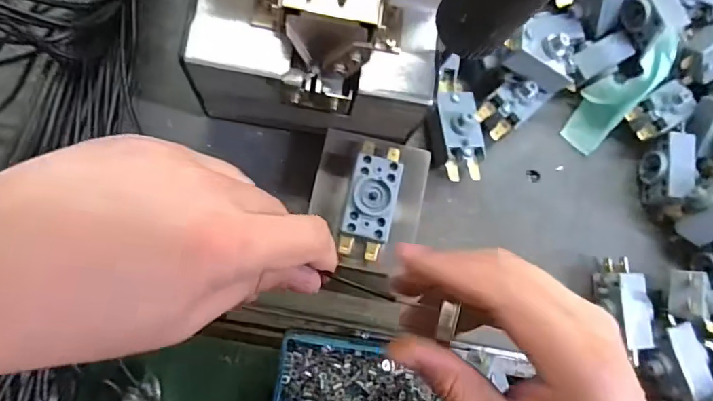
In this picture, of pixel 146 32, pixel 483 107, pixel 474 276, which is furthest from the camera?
pixel 483 107

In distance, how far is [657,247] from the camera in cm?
32.9

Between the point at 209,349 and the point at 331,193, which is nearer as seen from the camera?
the point at 331,193

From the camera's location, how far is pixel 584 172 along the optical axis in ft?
1.106

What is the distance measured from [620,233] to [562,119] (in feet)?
0.293

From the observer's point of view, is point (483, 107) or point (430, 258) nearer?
point (430, 258)

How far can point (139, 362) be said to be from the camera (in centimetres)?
29.8

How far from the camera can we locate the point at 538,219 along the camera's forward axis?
329 millimetres

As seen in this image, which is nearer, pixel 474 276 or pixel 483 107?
pixel 474 276

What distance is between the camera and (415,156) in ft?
0.975

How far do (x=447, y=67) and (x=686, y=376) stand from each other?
24.5cm

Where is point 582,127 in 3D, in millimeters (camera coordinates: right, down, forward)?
(161, -52, 339)

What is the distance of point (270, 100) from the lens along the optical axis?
25.9cm

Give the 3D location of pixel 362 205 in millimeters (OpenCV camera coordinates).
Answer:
(4, 3, 267)

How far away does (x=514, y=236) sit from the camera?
0.323 meters

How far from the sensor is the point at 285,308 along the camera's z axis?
30.4 cm

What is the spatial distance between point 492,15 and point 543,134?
0.568 feet

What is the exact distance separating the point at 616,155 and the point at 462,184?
0.385 ft

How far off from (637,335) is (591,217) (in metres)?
0.083

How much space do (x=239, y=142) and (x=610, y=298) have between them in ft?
0.839

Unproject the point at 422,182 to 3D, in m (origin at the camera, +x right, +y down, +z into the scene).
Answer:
(0.041, -0.011, 0.296)

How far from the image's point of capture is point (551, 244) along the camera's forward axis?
326 millimetres

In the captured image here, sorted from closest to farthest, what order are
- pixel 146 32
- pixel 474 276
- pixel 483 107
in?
pixel 474 276, pixel 146 32, pixel 483 107
